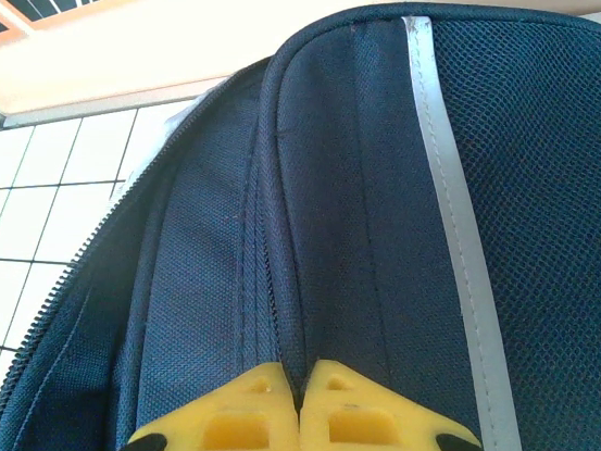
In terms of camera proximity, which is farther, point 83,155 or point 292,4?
point 83,155

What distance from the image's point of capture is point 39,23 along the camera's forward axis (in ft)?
1.531

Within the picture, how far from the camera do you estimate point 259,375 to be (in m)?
0.083

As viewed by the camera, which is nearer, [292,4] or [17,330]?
[292,4]

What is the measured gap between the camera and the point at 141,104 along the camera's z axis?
518mm

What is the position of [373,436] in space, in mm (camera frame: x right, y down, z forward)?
(12, 35, 72)

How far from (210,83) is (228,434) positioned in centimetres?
46.3

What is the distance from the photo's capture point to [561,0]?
1.110 feet

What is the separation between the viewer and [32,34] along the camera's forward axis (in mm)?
481

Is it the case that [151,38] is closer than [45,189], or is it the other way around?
[151,38]

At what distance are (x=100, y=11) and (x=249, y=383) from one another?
0.474 meters

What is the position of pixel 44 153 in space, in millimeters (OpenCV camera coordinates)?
(-346, -97, 567)

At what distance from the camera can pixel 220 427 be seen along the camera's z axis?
0.230 feet

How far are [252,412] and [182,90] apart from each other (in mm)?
481

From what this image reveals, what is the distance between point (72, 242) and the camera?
0.480 metres

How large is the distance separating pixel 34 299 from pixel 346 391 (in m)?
0.504

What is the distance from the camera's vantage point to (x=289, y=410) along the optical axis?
70 millimetres
